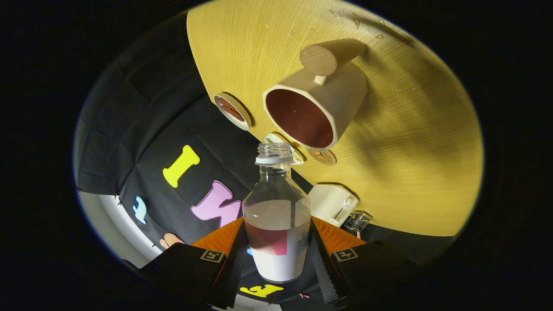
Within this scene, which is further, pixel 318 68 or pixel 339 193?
pixel 339 193

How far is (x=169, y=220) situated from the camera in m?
0.631

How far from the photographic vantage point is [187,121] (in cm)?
76.0

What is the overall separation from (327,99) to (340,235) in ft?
0.417

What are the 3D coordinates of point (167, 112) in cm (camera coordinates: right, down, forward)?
(-77.9, -38.1, 68.2)

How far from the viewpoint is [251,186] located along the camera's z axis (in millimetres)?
724

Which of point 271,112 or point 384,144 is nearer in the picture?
point 271,112

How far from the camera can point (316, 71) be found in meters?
0.071

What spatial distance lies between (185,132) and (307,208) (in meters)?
0.931

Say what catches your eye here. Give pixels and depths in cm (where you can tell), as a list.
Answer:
- cream cup (332, 103): 9.8 cm
- small white dish (232, 111)
- white toaster (332, 202): 39.5 cm
- round wooden coaster (322, 157): 37.5 cm
- yellow wooden table (410, 150)
- clear glass bottle (277, 207)

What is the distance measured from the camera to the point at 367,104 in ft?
0.553

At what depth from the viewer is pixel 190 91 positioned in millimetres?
714

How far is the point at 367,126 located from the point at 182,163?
2.955ft

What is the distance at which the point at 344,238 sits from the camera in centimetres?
8.9

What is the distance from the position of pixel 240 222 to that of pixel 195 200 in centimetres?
73.7

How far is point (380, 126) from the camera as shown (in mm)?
181

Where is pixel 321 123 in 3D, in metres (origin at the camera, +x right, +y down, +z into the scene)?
(0.049, -0.052, 0.160)
